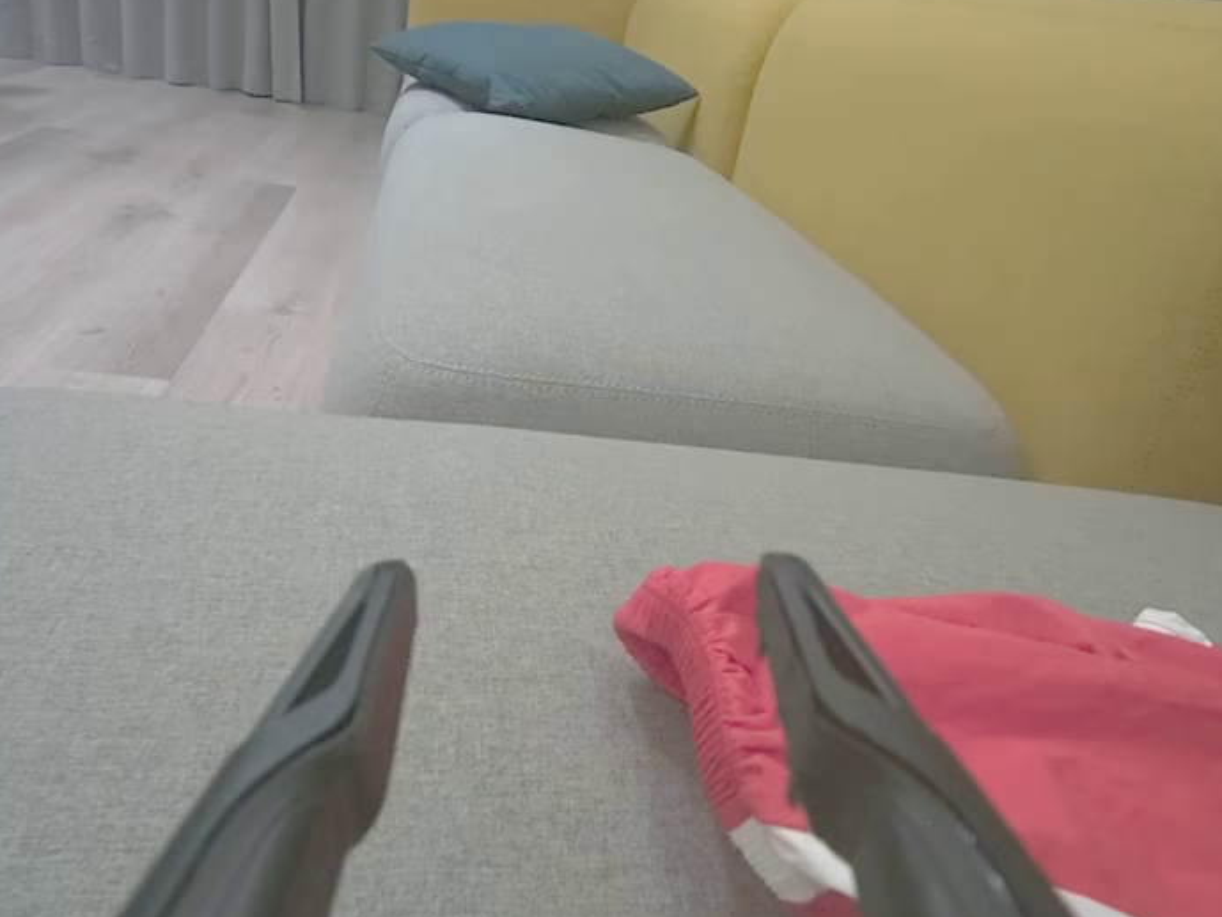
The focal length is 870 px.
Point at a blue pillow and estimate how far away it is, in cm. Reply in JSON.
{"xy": [520, 70], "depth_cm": 156.4}
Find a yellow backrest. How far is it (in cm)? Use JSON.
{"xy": [1206, 208], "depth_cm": 62.1}
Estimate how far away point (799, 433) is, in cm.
66.3
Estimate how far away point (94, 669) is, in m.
0.259
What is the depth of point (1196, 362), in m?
0.640
